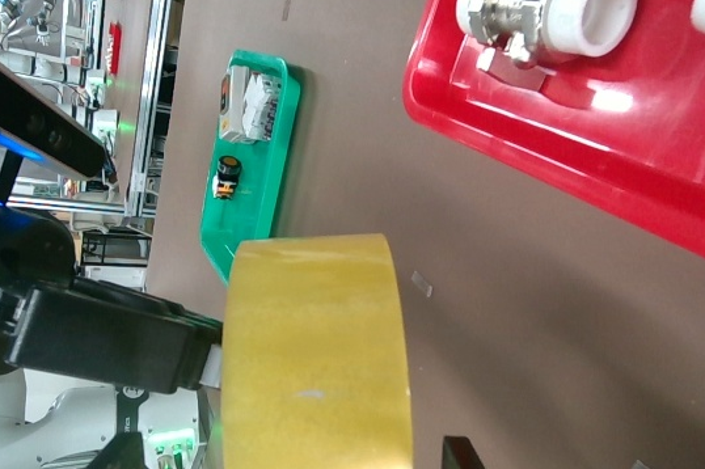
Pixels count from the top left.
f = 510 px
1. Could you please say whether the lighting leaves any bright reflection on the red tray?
Yes, a bright glare spot
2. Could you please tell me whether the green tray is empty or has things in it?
It has things in it
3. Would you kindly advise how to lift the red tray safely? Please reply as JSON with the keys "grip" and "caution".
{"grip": "hold it by the rim on opposite sides", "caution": "keep it level so the contents do not slide or spill"}
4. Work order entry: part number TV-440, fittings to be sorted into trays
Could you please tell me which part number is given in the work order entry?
The part number given is TV-440.
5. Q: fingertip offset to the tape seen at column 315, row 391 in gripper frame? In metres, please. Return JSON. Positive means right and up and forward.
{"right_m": 0.006, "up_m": 0.023, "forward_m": -0.012}
